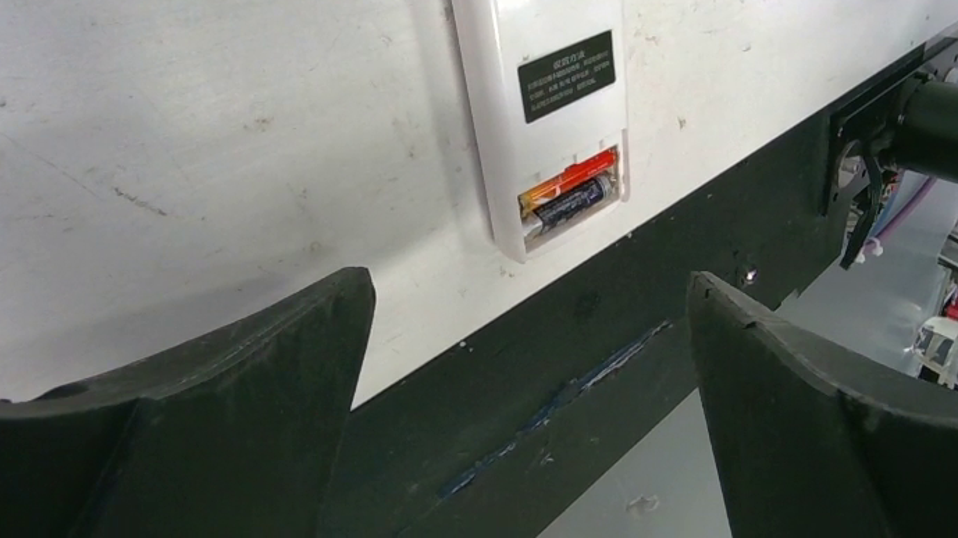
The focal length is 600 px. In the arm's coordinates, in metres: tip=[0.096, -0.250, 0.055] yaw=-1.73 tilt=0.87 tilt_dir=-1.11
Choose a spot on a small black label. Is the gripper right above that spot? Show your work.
Small black label: pixel (570, 72)
Spot straight below the gripper: (424, 220)
Error right in the picture ≈ 0.041 m
Error up in the picture ≈ 0.042 m
Picture right, in the arm's axes = (cos(yaw), sin(yaw)) = (cos(-1.73), sin(-1.73)) = (-0.159, -0.987)
Picture up, in the arm's axes = (-sin(yaw), cos(yaw)) = (0.987, -0.159)
Move = error right × picture right + error up × picture up = 0.041 × (-0.159, -0.987) + 0.042 × (0.987, -0.159) = (0.035, -0.047) m
New position = tip + move = (0.096, -0.250) + (0.035, -0.047) = (0.131, -0.297) m
Length of the move = √(0.035² + (-0.047)²) = 0.059 m
Lined up (within 0.02 m)? 0.059 ≥ 0.02, so no
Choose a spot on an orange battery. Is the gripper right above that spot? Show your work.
Orange battery: pixel (579, 173)
Spot straight below the gripper: (424, 220)
Error right in the picture ≈ 0.051 m
Error up in the picture ≈ 0.006 m
Picture right, in the arm's axes = (cos(yaw), sin(yaw)) = (cos(-1.73), sin(-1.73)) = (-0.159, -0.987)
Picture up, in the arm's axes = (-sin(yaw), cos(yaw)) = (0.987, -0.159)
Move = error right × picture right + error up × picture up = 0.051 × (-0.159, -0.987) + 0.006 × (0.987, -0.159) = (-0.002, -0.051) m
New position = tip + move = (0.096, -0.250) + (-0.002, -0.051) = (0.094, -0.301) m
Length of the move = √((-0.002)² + (-0.051)²) = 0.051 m
Lined up (within 0.02 m)? 0.051 ≥ 0.02, so no
